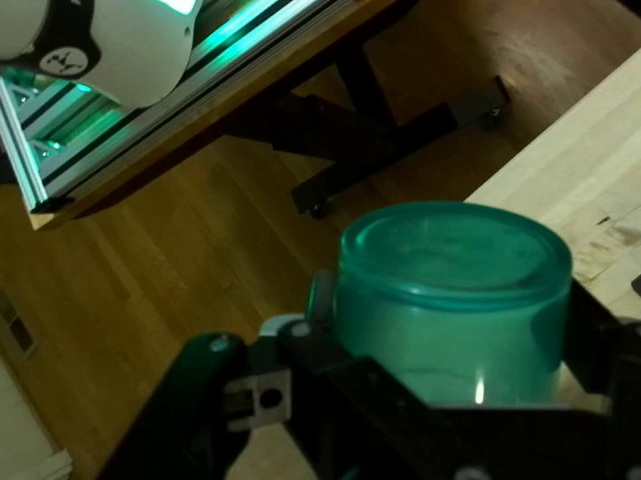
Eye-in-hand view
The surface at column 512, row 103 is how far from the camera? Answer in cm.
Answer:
124 cm, roughly.
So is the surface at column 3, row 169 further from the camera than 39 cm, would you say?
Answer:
Yes
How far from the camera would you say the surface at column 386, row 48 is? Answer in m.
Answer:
Depth: 1.37 m.
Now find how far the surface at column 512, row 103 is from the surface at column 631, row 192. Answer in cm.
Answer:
Best guess: 96 cm.
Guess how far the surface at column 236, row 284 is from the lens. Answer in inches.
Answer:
Somewhere near 66 in.
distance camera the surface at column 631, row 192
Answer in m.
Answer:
0.37 m from the camera.
